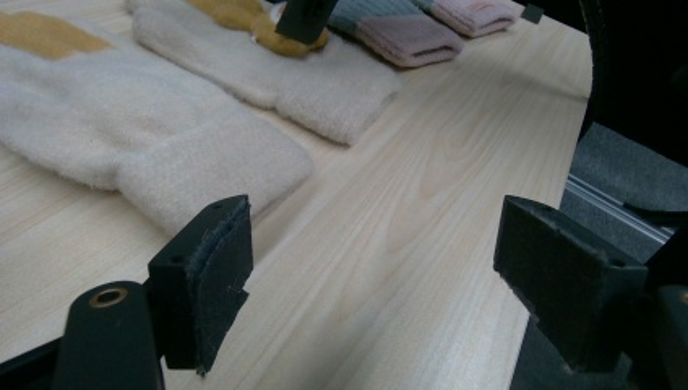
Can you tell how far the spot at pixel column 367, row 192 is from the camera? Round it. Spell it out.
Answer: eighteen centimetres
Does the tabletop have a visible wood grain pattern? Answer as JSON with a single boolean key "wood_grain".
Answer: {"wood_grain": true}
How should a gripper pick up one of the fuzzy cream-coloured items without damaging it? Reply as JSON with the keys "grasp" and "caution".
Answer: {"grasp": "pinch a fold of the soft material gently and lift slowly", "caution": "avoid snagging or pulling the fibres"}
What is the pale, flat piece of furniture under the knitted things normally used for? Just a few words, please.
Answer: Working at or putting things on
